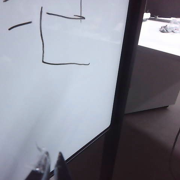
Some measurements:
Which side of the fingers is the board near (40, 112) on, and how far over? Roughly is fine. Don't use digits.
four centimetres left
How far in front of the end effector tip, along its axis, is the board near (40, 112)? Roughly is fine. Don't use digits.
fifteen centimetres
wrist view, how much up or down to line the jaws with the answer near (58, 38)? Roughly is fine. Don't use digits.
three centimetres up
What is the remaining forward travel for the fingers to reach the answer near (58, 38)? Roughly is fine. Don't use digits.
eighteen centimetres
